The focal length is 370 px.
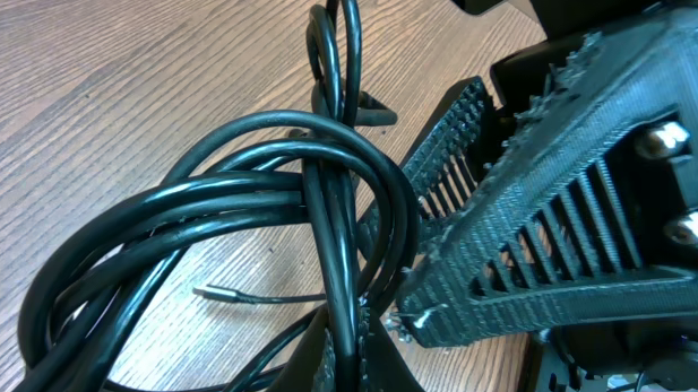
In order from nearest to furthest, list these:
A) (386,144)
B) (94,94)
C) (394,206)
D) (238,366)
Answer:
(394,206)
(238,366)
(94,94)
(386,144)

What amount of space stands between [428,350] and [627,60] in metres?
0.303

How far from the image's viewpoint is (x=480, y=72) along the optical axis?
54.2cm

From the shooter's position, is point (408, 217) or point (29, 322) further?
point (408, 217)

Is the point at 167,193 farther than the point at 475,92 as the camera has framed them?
No

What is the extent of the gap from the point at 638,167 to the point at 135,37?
435 millimetres

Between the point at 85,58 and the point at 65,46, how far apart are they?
0.021 metres

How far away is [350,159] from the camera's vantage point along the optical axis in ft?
0.305

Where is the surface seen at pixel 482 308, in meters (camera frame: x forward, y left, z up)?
(0.083, -0.030, -0.026)

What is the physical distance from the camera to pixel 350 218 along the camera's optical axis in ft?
0.302

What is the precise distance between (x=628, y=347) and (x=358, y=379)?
276mm

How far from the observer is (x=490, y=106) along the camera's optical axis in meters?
0.141

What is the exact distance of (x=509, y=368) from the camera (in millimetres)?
341

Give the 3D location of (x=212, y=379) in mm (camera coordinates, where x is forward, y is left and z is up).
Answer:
(262, 98, -131)

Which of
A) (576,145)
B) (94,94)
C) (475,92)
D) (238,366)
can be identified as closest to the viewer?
(576,145)

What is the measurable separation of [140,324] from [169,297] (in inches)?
0.99

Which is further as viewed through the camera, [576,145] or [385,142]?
[385,142]

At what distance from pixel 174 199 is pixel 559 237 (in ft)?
0.286

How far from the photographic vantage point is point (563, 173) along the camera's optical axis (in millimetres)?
73

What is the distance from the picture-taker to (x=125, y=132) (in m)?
0.323

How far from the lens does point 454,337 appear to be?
8.4cm

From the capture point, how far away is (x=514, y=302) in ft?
0.273

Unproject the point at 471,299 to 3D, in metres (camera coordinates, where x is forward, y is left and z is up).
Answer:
(0.083, -0.028, -0.023)
